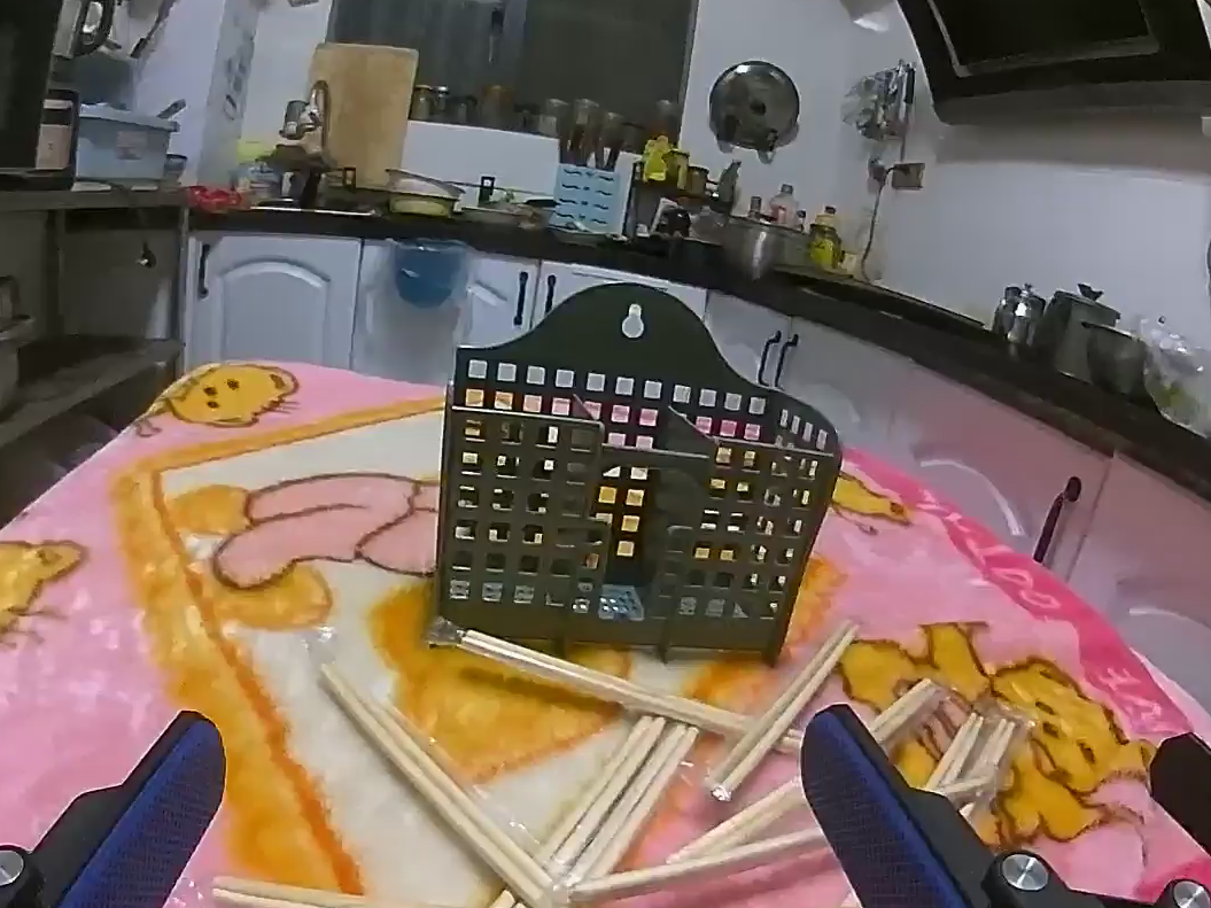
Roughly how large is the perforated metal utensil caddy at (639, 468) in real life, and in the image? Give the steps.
Actual size ≈ 17.5 cm
Opposite edges: (623, 643), (657, 289)
Size in pixels = sqrt((657 - 623)^2 + (643 - 289)^2) = 356 px
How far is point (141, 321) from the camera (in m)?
1.51
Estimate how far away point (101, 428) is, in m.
1.24
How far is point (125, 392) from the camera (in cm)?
148.0
